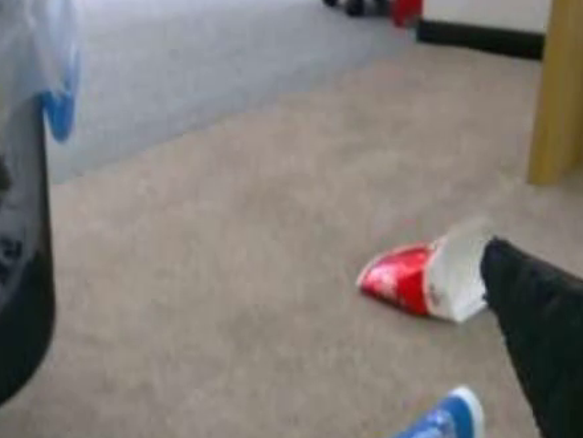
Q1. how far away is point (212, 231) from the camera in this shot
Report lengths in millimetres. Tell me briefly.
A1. The range from the camera to point (212, 231) is 869 millimetres.

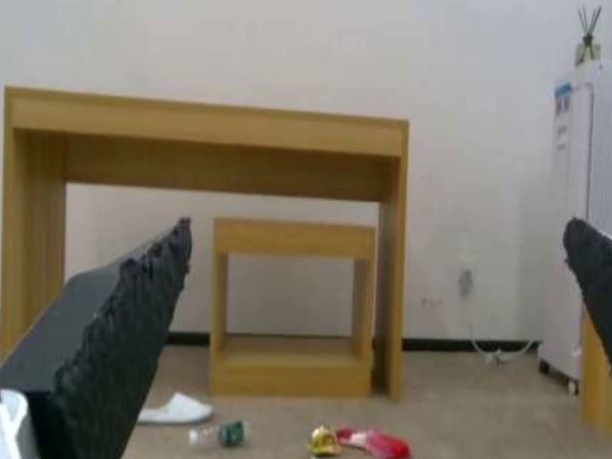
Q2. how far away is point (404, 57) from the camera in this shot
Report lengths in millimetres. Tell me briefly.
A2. The range from the camera to point (404, 57) is 2240 millimetres.

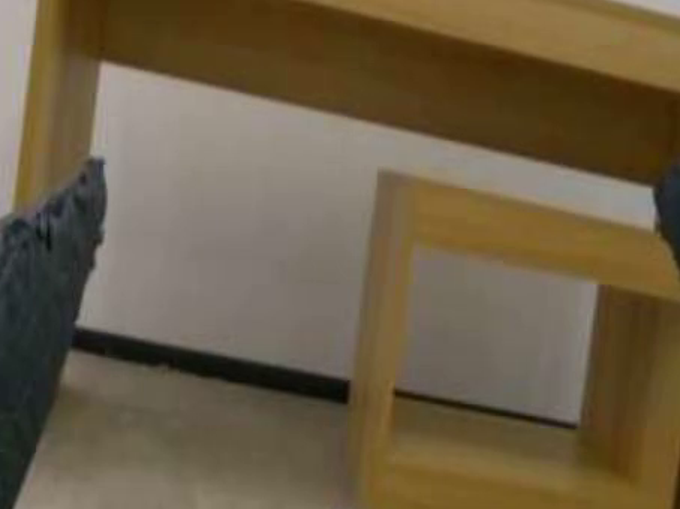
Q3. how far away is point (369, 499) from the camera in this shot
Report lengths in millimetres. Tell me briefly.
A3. The range from the camera to point (369, 499) is 1312 millimetres.

